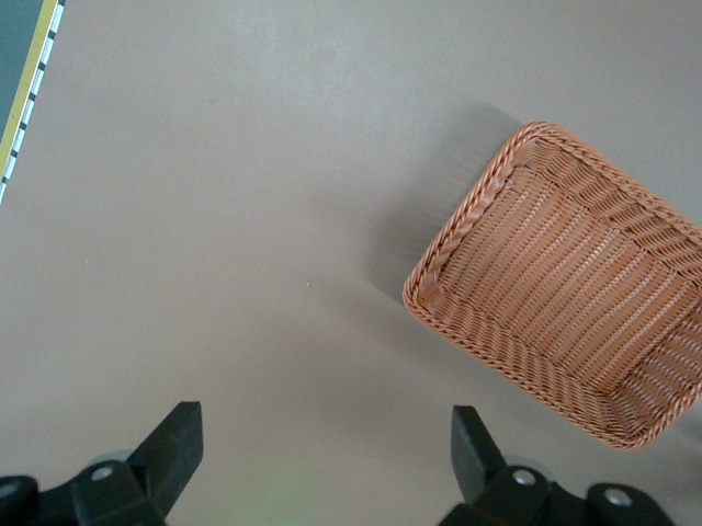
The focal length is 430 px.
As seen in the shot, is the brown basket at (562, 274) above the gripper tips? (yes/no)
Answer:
yes
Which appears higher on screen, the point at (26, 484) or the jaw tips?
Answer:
the jaw tips
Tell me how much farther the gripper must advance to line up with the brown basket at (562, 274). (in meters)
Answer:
0.347 m
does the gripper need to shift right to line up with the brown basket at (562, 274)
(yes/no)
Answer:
yes
